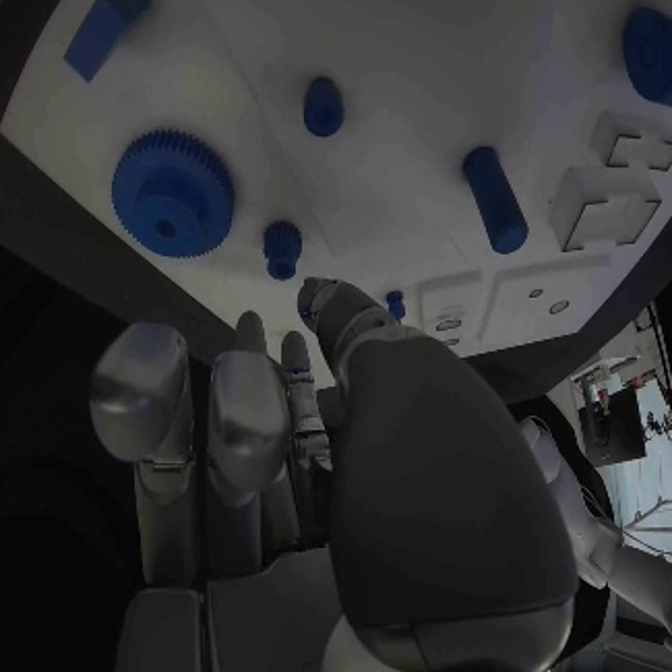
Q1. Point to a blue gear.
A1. [172, 191]

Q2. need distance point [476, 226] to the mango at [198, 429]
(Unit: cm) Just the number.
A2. not in view

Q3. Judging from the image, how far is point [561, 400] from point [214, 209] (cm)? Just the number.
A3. 171.6

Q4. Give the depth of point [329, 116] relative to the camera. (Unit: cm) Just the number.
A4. 8.2

